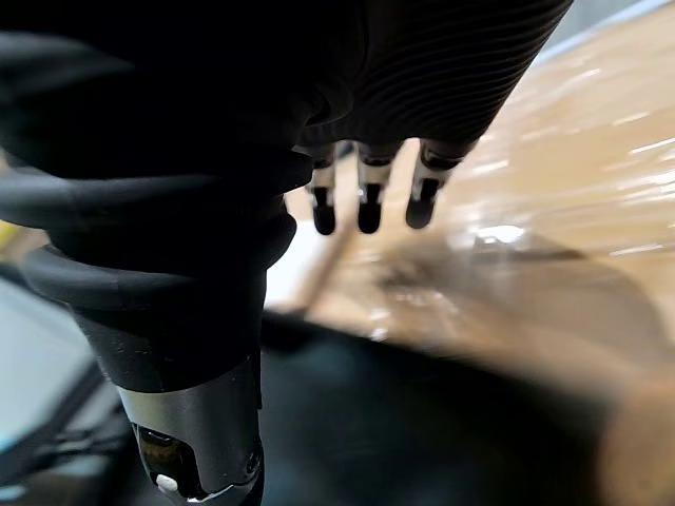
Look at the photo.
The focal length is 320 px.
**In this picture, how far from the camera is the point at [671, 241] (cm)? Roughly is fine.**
10

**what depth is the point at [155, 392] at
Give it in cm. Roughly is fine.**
7

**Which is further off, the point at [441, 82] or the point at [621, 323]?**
point at [621, 323]

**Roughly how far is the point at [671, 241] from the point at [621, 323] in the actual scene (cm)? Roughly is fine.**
3

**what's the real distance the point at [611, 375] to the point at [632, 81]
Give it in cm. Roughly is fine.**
13

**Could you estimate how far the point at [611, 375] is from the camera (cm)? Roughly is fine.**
9

